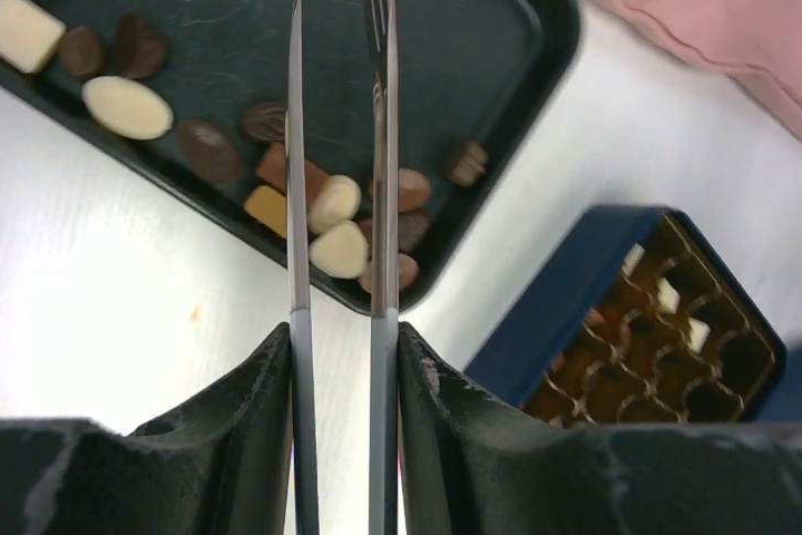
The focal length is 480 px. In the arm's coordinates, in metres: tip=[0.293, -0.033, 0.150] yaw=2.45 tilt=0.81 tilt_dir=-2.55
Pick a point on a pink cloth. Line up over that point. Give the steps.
Pink cloth: pixel (739, 38)
Spot straight below the gripper: (278, 275)
Gap right in the image ≈ 0.331 m
Gap up in the image ≈ 0.160 m
Image right, in the arm's axes = (cos(yaw), sin(yaw)) = (cos(2.45), sin(2.45)) = (-0.770, 0.638)
Image up, in the arm's axes = (-sin(yaw), cos(yaw)) = (-0.638, -0.770)
Move = gap right * image right + gap up * image up = 0.331 * (-0.770, 0.638) + 0.160 * (-0.638, -0.770) = (-0.357, 0.088) m
Goal = tip + move = (0.293, -0.033) + (-0.357, 0.088) = (-0.064, 0.055) m
Distance to move = sqrt((-0.357)^2 + 0.088^2) = 0.368 m
Already lined up (within 0.02 m)? 0.368 >= 0.02, so no
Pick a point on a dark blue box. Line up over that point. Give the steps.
Dark blue box: pixel (575, 279)
Spot straight below the gripper: (278, 275)
Gap right in the image ≈ 0.177 m
Gap up in the image ≈ -0.005 m
Image right, in the arm's axes = (cos(yaw), sin(yaw)) = (cos(2.45), sin(2.45)) = (-0.770, 0.638)
Image up, in the arm's axes = (-sin(yaw), cos(yaw)) = (-0.638, -0.770)
Move = gap right * image right + gap up * image up = 0.177 * (-0.770, 0.638) + (-0.005) * (-0.638, -0.770) = (-0.133, 0.117) m
Goal = tip + move = (0.293, -0.033) + (-0.133, 0.117) = (0.160, 0.084) m
Distance to move = sqrt((-0.133)^2 + 0.117^2) = 0.177 m
Already lined up (within 0.02 m)? 0.177 >= 0.02, so no
